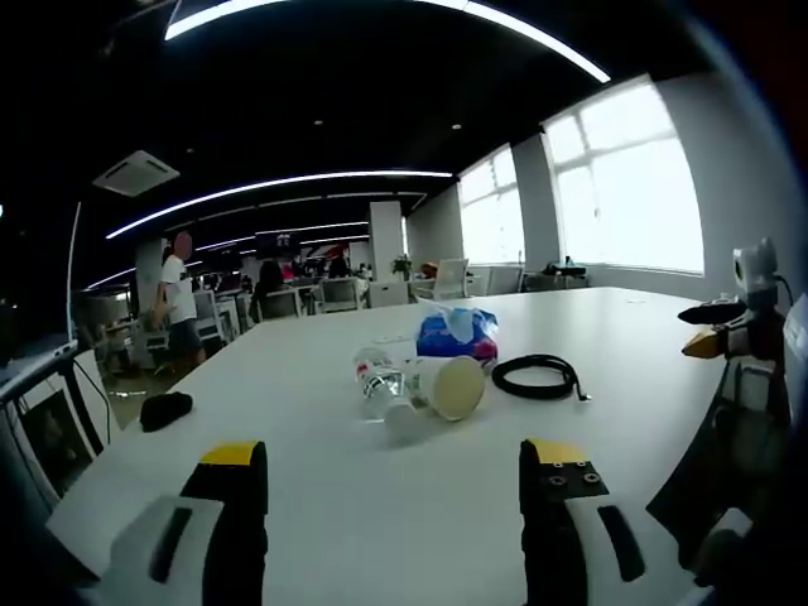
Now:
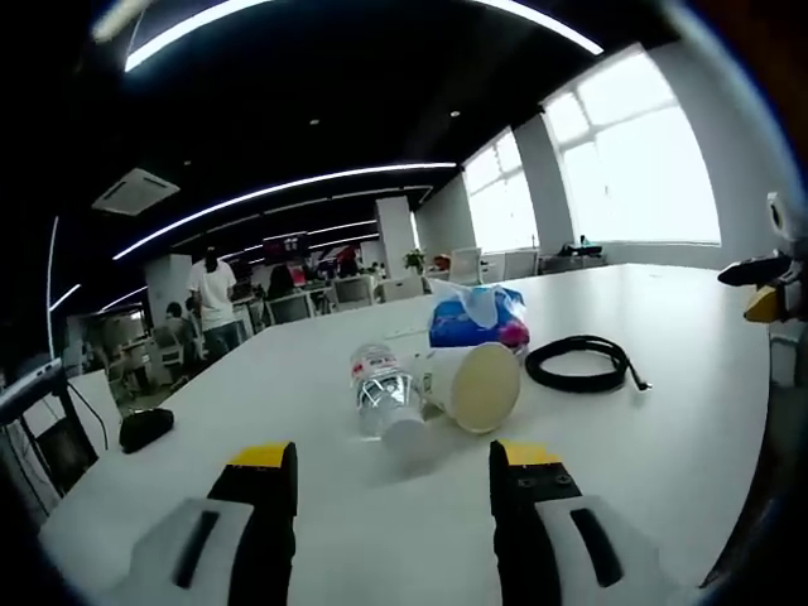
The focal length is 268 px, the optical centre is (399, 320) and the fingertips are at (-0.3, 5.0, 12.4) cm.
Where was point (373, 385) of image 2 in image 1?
[377, 381]
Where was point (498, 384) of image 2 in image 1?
[467, 387]
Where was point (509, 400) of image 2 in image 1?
[475, 399]
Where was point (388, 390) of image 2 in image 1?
[387, 385]
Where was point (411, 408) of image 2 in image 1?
[405, 398]
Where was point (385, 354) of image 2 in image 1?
[383, 357]
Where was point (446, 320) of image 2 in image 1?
[430, 333]
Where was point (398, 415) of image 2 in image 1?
[396, 402]
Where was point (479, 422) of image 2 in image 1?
[453, 412]
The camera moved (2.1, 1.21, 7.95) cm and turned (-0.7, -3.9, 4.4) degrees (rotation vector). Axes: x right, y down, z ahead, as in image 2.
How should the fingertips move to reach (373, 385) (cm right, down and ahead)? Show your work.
Match in image 1: (377, 381)
Lens distortion: small
Without the rotation = (377, 381) rotated by (0.7, 3.9, -4.4) degrees = (400, 378)
Shift in x = 400 - 373 = 27 px
Pixels from centre = 400 - 399 = 1 px
Depth = (focal length * move right - pixels from centre * move ahead) / shift = (268 * 2.1 - 1 * 7.95) / 27 = (562.8 - 7.95) / 27 = 554.85 / 27 = 20.6 cm
Right of the camera: about -2.1 cm
Down from the camera: about 5.2 cm
From the fingertips = (right, down, depth) - fingertips = (-2.1, 5.2, 20.6) - (-0.3, 5.0, 12.4) = (-1.8, 0.2, 8.2) cm
Would the fingertips close on that exact spot? no
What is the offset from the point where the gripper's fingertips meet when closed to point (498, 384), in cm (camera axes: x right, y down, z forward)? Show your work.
Match in image 1: (467, 387)
Lens distortion: small
Without the rotation = (467, 387) rotated by (0.7, 3.9, -4.4) degrees = (491, 379)
Shift in x = 491 - 498 = -7 px, too small to triangulate
Depth: about 19.8 cm
Right of the camera: about 7.8 cm
Down from the camera: about 5.1 cm
From the fingertips = (right, down, depth) - fingertips = (7.8, 5.1, 19.8) - (-0.3, 5.0, 12.4) = (8.1, 0.1, 7.4) cm
Would the fingertips close on that exact spot? no
